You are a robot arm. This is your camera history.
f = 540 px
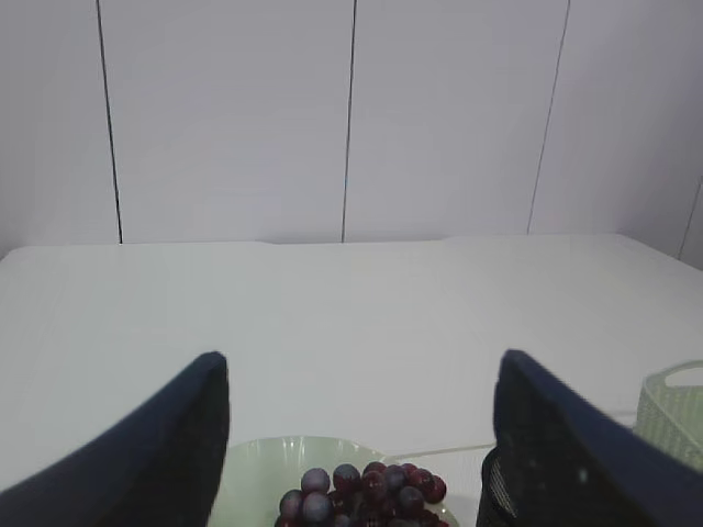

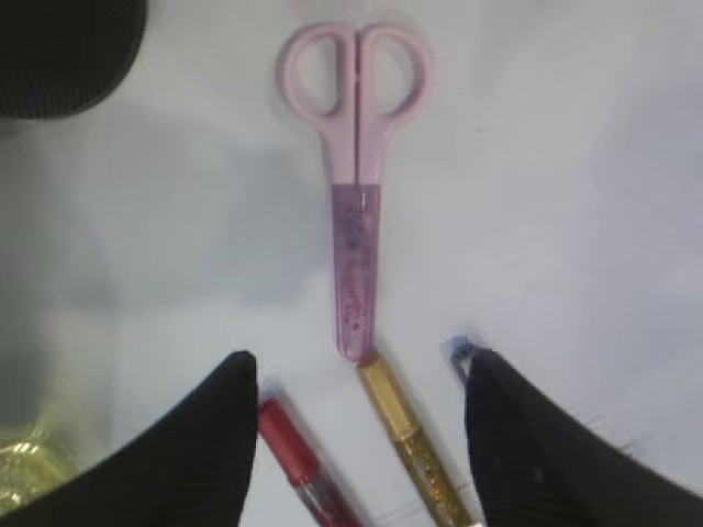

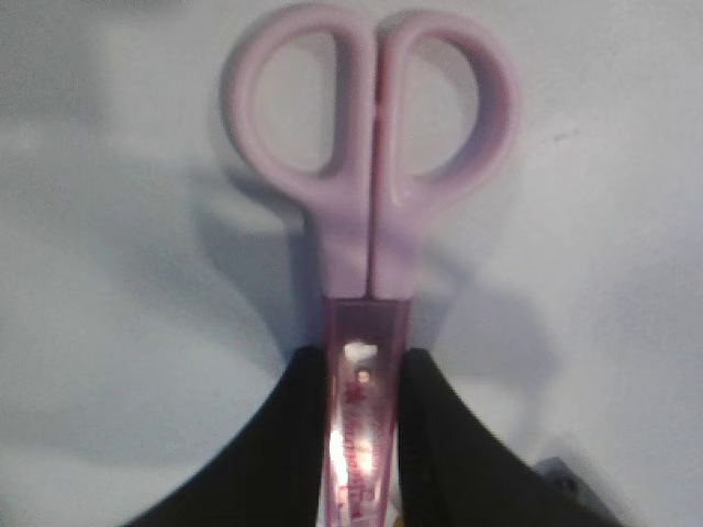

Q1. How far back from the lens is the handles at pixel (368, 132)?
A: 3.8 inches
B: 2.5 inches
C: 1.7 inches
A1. A

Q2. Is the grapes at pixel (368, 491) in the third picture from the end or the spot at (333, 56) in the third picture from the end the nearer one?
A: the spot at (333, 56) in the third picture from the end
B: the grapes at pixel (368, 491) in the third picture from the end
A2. B

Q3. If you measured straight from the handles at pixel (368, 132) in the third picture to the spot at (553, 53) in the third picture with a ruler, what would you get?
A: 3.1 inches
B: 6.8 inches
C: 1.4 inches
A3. C

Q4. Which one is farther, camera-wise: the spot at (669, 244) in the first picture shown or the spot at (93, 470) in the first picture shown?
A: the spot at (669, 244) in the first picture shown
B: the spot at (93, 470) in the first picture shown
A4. A

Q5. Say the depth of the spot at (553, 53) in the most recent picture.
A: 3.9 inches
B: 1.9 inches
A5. A

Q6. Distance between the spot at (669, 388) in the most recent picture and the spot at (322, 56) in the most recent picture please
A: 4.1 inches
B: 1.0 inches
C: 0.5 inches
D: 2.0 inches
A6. A

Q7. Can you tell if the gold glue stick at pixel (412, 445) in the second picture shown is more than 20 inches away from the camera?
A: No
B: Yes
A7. A

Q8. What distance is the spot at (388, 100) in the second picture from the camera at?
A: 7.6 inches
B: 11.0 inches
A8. A

